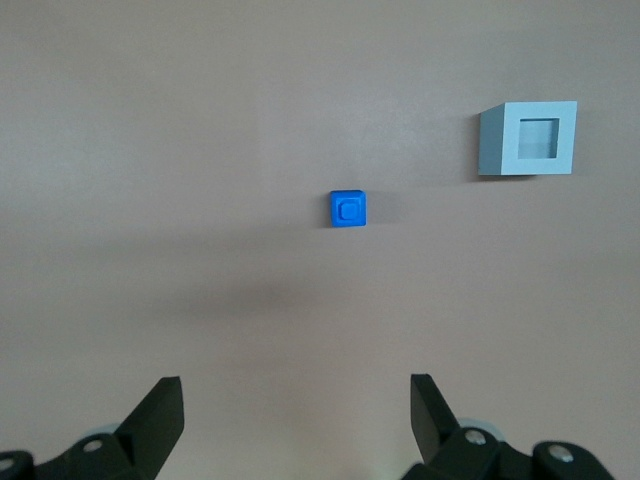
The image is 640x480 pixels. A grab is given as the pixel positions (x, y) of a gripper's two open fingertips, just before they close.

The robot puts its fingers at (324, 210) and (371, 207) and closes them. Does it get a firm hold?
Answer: Yes

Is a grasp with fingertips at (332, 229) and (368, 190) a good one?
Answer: Yes

